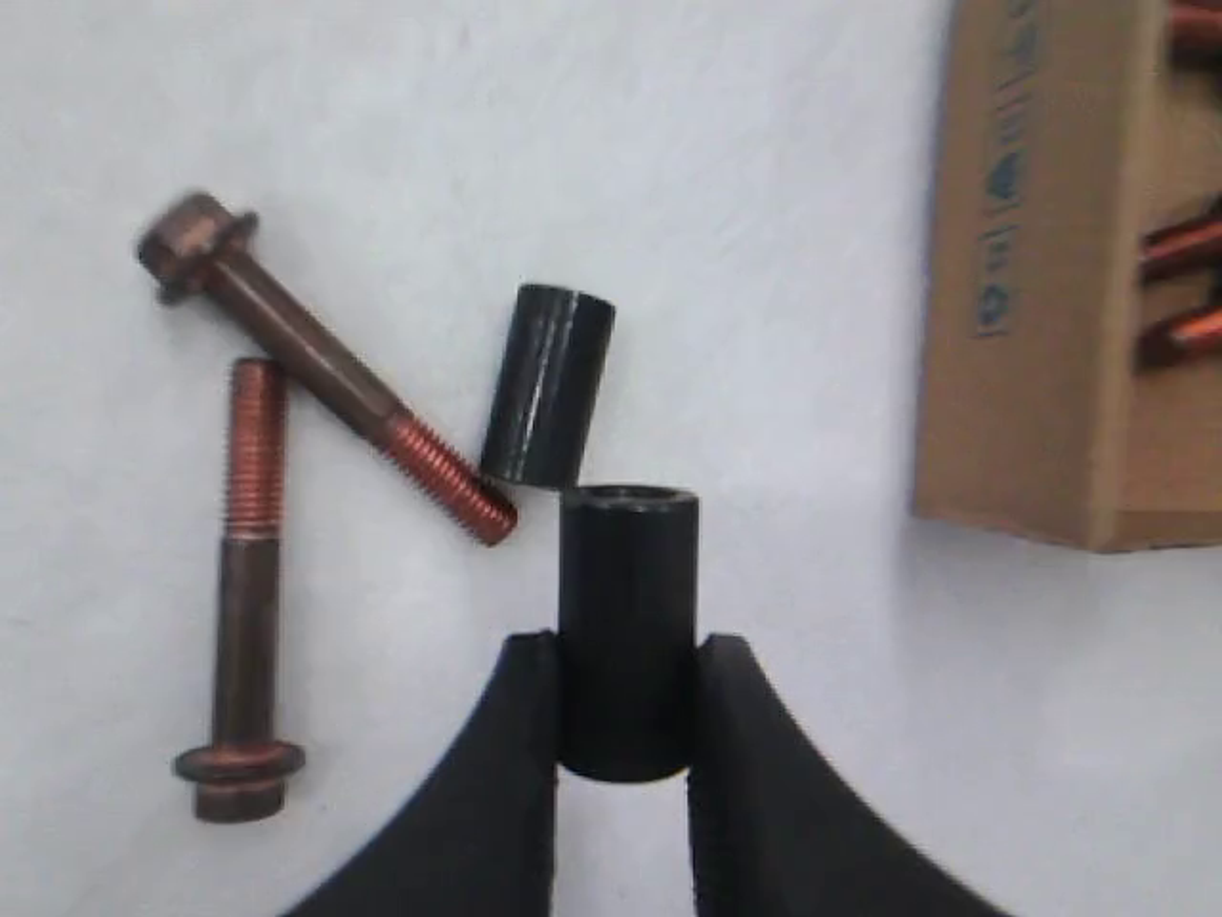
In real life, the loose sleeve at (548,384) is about 1.3 inches long.
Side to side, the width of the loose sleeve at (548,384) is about 0.7 inches.
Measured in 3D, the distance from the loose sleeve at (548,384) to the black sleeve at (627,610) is 2.4 inches.
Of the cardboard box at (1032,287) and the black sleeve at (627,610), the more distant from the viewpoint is the cardboard box.
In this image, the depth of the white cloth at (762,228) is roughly 7.2 inches.
